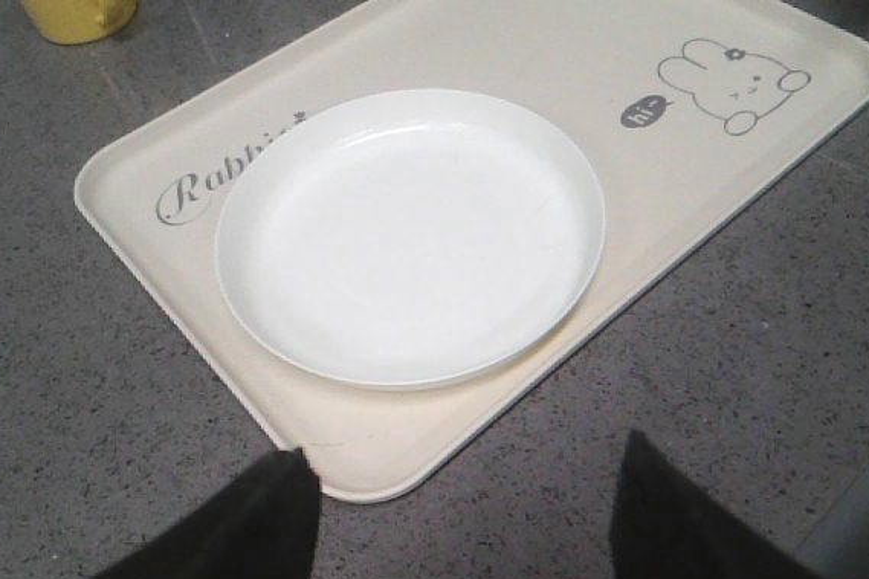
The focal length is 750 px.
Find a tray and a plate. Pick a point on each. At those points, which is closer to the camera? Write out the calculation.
Tray: at (689, 100), depth ≈ 41.3 cm
Plate: at (414, 232), depth ≈ 37.0 cm
Comparison: 37.0 < 41.3
Answer: plate
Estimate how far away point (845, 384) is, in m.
0.311
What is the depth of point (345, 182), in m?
0.393
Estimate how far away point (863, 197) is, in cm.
36.6
